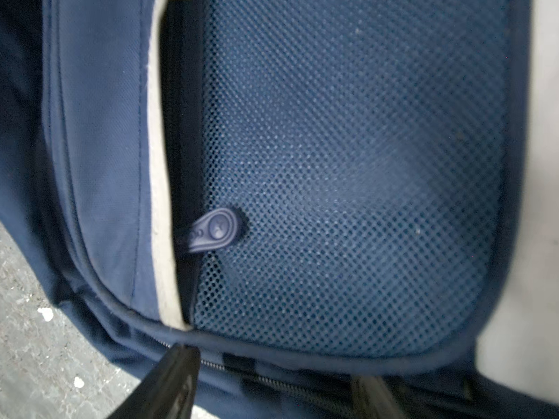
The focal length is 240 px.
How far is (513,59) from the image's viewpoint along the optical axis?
2.30 inches

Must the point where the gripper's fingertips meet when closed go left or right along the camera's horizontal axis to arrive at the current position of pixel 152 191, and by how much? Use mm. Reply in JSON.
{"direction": "left", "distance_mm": 41}

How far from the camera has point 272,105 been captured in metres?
0.074

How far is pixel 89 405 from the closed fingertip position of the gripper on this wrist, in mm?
164

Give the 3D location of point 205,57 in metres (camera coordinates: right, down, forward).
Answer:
(-0.026, -0.049, 0.081)

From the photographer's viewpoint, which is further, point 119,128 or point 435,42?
point 119,128

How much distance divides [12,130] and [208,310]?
0.133 metres

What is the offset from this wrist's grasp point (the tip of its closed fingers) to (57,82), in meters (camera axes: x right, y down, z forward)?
(-0.095, -0.103, 0.007)

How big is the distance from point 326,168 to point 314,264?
2.7 cm

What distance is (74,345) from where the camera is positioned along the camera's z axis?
16.4 cm

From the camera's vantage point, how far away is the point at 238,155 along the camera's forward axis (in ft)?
0.252

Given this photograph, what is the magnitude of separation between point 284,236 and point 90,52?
108 mm

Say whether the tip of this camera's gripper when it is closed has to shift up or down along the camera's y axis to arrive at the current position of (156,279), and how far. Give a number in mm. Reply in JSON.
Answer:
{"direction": "up", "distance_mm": 27}

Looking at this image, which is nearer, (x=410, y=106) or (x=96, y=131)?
(x=410, y=106)

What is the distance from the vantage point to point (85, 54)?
0.096 metres

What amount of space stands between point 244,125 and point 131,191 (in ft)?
0.166

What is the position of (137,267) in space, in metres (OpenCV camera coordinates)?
(-0.055, 0.021, 0.090)

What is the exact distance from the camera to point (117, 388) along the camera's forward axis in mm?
159

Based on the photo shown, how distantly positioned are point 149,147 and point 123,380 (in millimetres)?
163

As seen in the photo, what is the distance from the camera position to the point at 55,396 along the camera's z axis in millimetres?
162

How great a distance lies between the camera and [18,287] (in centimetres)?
17.2

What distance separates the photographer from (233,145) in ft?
0.254

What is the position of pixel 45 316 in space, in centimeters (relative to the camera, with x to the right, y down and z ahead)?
(-17.1, 7.4, 16.8)

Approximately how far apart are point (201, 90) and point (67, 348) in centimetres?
20.0
